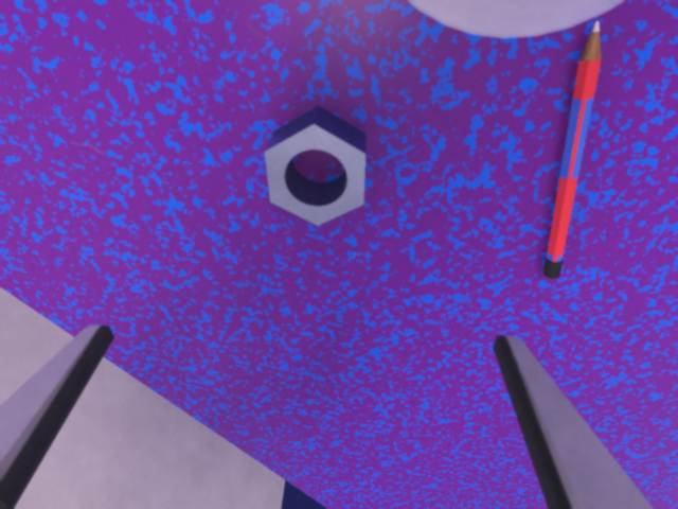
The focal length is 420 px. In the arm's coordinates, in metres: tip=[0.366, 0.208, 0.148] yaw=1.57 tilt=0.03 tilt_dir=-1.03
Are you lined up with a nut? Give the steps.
Nut: pixel (304, 190)
Spot straight below the gripper: (328, 166)
Gap right in the picture ≈ -0.010 m
Gap up in the picture ≈ -0.007 m
Picture right, in the arm's axes = (cos(yaw), sin(yaw)) = (cos(1.57), sin(1.57)) = (0.001, 1.000)
Picture up, in the arm's axes = (-sin(yaw), cos(yaw)) = (-1.000, 0.001)
Move = gap right × picture right + gap up × picture up = -0.010 × (0.001, 1.000) + (-0.007) × (-1.000, 0.001) = (0.007, -0.010) m
New position = tip + move = (0.366, 0.208) + (0.007, -0.010) = (0.373, 0.198) m
Distance to move = √(0.007² + (-0.010)²) = 0.012 m
Lined up (within 0.02 m)? 0.012 < 0.02, so yes
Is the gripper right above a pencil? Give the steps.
Pencil: pixel (573, 151)
Spot straight below the gripper: (328, 166)
Gap right in the picture ≈ 0.098 m
Gap up in the picture ≈ 0.013 m
Picture right, in the arm's axes = (cos(yaw), sin(yaw)) = (cos(1.57), sin(1.57)) = (0.001, 1.000)
Picture up, in the arm's axes = (-sin(yaw), cos(yaw)) = (-1.000, 0.001)
Move = gap right × picture right + gap up × picture up = 0.098 × (0.001, 1.000) + 0.013 × (-1.000, 0.001) = (-0.013, 0.098) m
New position = tip + move = (0.366, 0.208) + (-0.013, 0.098) = (0.353, 0.306) m
Distance to move = √((-0.013)² + 0.098²) = 0.099 m
Lined up (within 0.02 m)? 0.099 ≥ 0.02, so no
